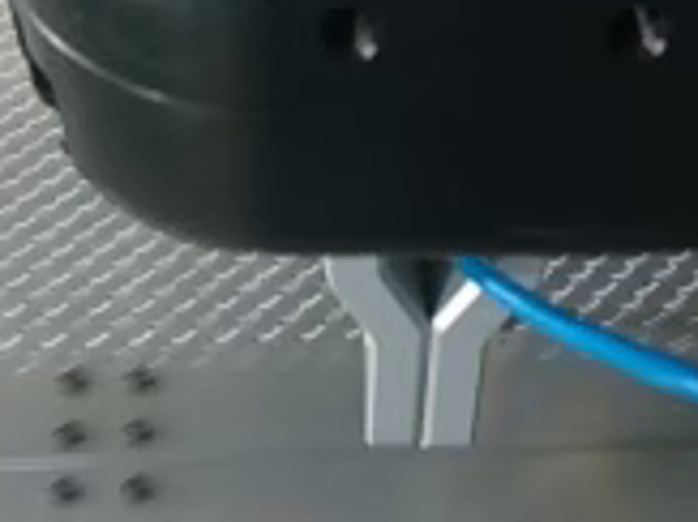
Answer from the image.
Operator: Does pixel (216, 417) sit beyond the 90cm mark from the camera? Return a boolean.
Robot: false
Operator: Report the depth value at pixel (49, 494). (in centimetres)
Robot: 53.3cm
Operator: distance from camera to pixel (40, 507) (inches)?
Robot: 20.9in
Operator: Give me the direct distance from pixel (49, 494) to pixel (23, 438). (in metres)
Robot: 0.034m
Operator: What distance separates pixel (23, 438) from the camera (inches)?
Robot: 21.9in
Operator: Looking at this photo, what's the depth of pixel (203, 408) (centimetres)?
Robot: 56.8cm
